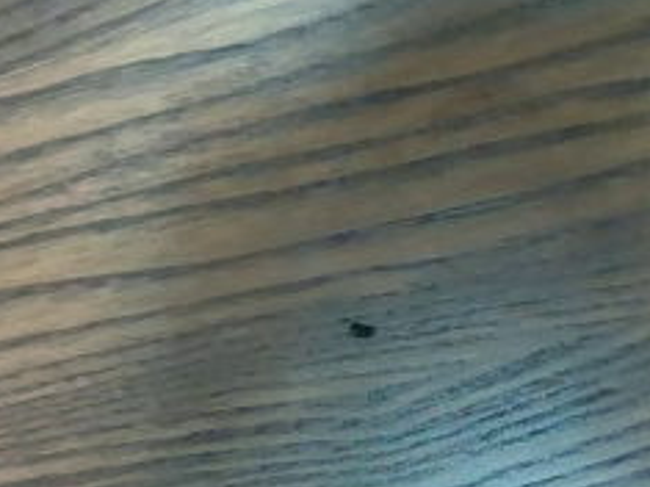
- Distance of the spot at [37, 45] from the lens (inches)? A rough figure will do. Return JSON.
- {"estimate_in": 6}
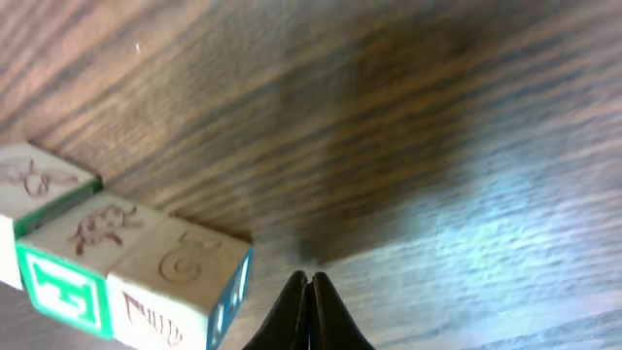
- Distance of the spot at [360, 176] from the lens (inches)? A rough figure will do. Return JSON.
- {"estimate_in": 3}
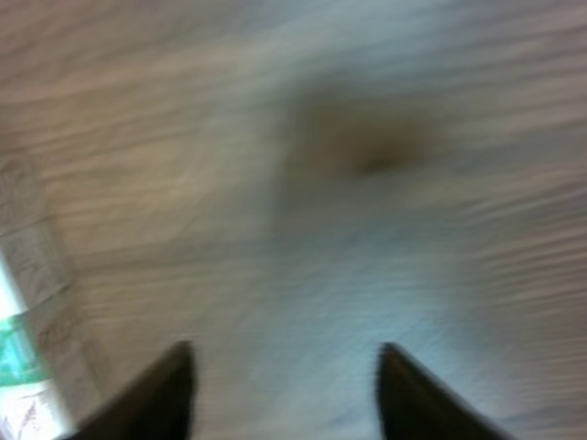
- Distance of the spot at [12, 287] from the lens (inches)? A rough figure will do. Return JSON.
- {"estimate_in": 6}
